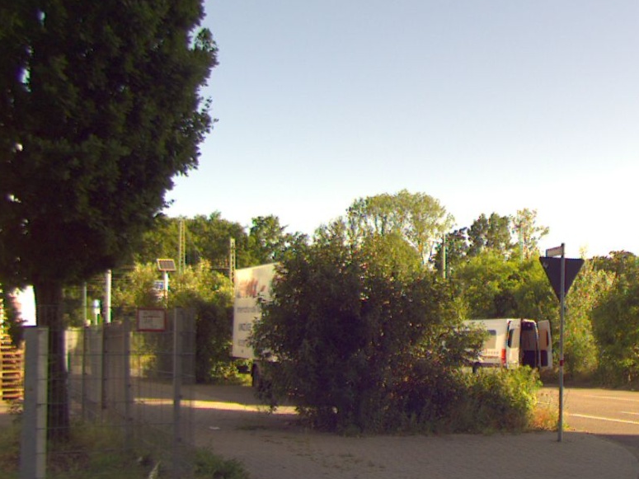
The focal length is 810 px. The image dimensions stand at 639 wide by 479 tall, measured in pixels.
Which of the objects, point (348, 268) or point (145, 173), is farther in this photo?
point (348, 268)

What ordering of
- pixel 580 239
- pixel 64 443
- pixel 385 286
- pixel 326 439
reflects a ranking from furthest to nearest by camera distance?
pixel 580 239 → pixel 385 286 → pixel 326 439 → pixel 64 443

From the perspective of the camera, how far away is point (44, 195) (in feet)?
33.3

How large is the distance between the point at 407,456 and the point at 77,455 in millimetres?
3962

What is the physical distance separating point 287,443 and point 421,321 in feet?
17.3

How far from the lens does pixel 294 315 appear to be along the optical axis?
14962mm

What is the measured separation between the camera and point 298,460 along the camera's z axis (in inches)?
387

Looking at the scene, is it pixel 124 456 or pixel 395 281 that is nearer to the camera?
pixel 124 456

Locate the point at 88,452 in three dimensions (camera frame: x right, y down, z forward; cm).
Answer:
(-251, 227, 931)

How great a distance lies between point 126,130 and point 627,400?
48.9 feet

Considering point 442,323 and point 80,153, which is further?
point 442,323

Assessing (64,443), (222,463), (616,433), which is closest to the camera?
(222,463)

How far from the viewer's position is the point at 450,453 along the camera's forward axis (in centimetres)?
1093

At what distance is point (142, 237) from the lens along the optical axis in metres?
11.6

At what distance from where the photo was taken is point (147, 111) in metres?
10.7

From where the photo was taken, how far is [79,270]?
37.2 ft

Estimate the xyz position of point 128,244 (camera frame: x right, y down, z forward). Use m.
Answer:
(-2.44, 0.09, 11.16)

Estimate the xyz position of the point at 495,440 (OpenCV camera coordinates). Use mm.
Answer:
(2700, 2959, 12017)

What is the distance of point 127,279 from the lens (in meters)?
28.3

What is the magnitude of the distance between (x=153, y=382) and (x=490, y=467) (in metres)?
4.12

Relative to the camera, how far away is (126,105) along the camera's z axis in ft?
33.6

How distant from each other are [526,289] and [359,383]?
23839 mm

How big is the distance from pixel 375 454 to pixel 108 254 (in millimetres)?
4203
